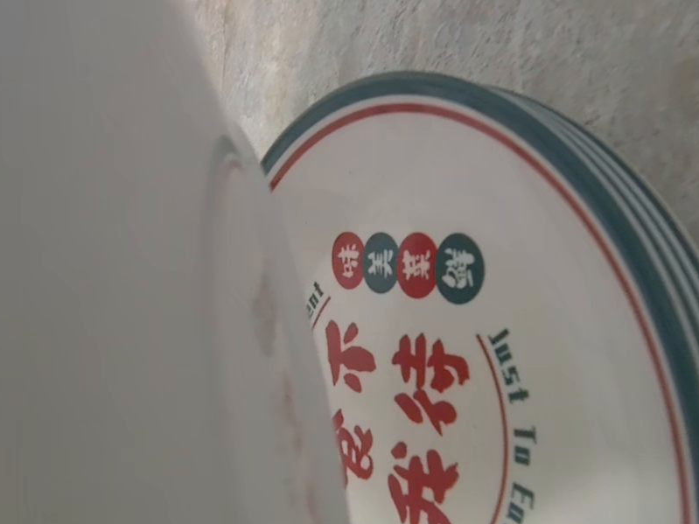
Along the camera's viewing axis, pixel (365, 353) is 0.202 meters out.
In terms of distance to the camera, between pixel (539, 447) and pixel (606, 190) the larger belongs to pixel (539, 447).
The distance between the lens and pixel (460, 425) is 0.169 meters.
